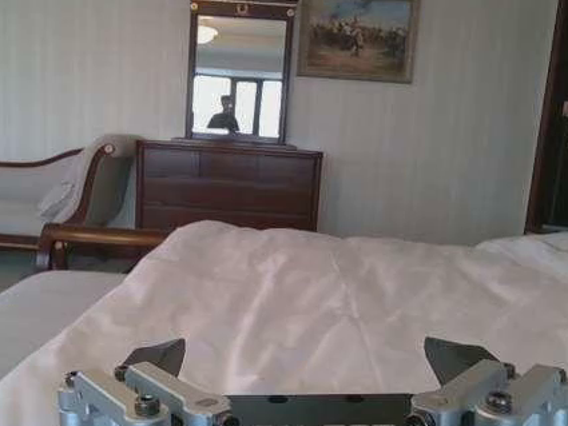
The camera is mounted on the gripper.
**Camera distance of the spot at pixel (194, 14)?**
355.0 cm.

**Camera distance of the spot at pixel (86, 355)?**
67.0 cm.

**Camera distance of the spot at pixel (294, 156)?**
328.5 cm.

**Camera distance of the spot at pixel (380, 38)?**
366.2 cm.

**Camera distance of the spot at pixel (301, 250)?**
146.3 cm.

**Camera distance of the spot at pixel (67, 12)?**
359.9 cm.

